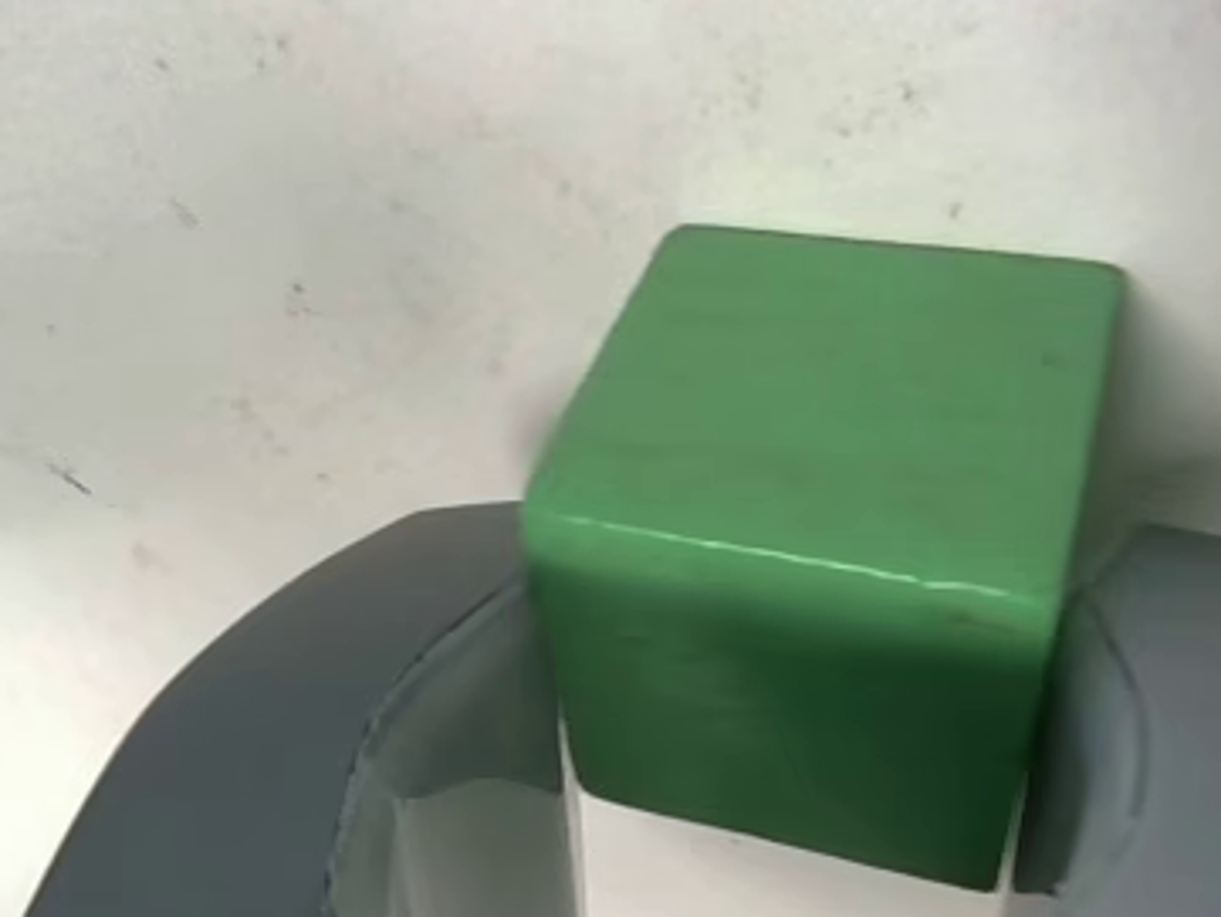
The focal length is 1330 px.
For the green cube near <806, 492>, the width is 0.040 meters.
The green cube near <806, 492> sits 0.098 meters from the camera.
